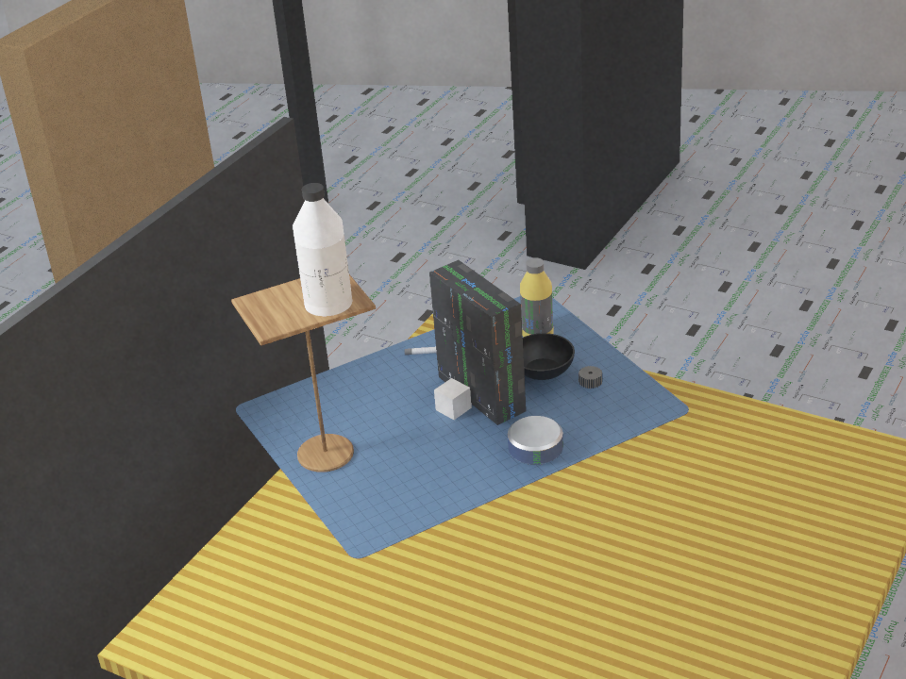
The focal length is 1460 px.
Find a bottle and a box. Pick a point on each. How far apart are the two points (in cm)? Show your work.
Bottle: at (322, 255), depth ≈ 203.2 cm
Box: at (478, 339), depth ≈ 226.1 cm
Offset across the image ≈ 25.1 cm
Depth offset = 226.1 - 203.2 = 22.9 cm
Distance = √(offset across the image² + depth offset²) = √(25.1² + 22.9²) = 34.0 cm
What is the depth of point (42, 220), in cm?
374.2
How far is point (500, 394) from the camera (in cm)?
229.1
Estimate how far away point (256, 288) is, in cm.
255.0
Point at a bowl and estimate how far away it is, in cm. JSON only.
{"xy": [546, 356], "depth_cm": 245.3}
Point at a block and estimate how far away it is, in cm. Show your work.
Location: (452, 399)
Edge pixels: (436, 409), (469, 387)
Apparent size = √((469 - 436)² + (409 - 387)²) = 40 px
True size ≈ 6.5 cm
Distance from the camera = focal length · true size / apparent size = 1460 · 6.5 / 40 = 237.2 cm
